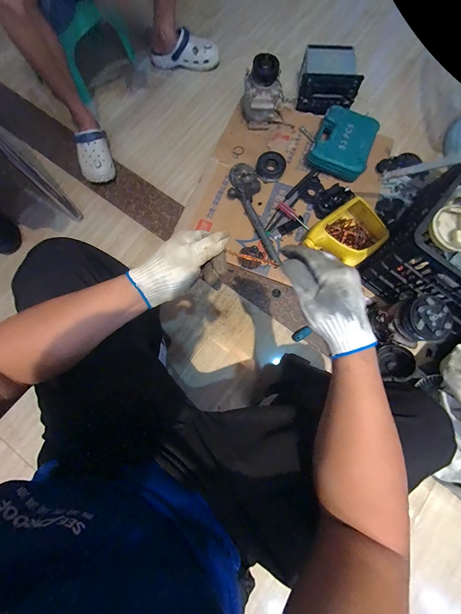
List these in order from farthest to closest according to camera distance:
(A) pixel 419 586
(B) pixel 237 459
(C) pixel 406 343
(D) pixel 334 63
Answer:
(D) pixel 334 63 → (A) pixel 419 586 → (C) pixel 406 343 → (B) pixel 237 459

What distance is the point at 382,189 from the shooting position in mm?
898

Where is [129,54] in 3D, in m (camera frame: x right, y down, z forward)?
(-0.433, -1.087, 1.025)

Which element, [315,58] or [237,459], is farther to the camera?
[315,58]

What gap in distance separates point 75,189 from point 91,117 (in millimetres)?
275

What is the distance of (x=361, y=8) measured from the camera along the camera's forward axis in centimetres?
118.3

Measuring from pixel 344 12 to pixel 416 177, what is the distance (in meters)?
0.999

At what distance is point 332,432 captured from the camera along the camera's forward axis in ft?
0.947

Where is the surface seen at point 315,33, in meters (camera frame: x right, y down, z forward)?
(0.403, -1.297, 1.129)

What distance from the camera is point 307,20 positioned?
3.742ft

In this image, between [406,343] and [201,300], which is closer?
[406,343]

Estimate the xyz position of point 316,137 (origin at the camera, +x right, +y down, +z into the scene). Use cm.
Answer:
(33.3, -65.7, 92.5)

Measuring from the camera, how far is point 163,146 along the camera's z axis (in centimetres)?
95.0

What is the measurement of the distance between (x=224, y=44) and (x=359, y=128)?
0.755 metres

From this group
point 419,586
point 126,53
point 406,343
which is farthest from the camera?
point 126,53

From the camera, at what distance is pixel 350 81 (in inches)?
34.64

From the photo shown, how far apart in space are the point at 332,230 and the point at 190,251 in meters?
0.694

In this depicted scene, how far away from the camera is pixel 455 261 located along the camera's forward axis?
26.82 inches

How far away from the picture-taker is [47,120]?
86.0 cm

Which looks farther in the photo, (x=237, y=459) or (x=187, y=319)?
(x=187, y=319)

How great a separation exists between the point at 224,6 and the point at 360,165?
1.099 metres

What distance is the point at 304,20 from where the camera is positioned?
114.0cm

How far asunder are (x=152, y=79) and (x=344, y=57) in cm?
80.3
